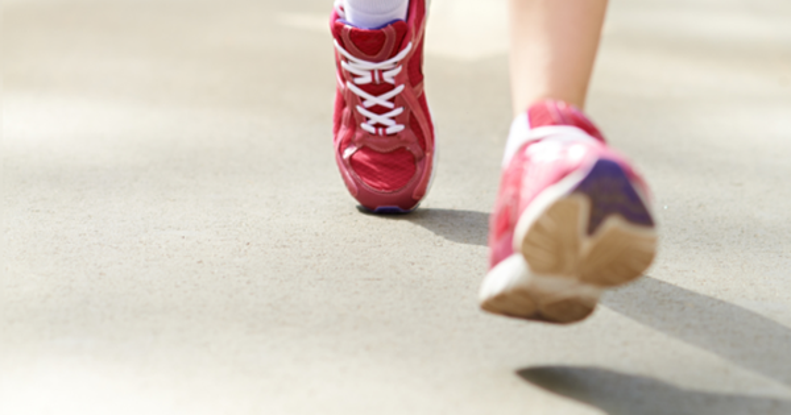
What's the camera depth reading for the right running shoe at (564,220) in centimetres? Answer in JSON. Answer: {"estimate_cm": 94.3}
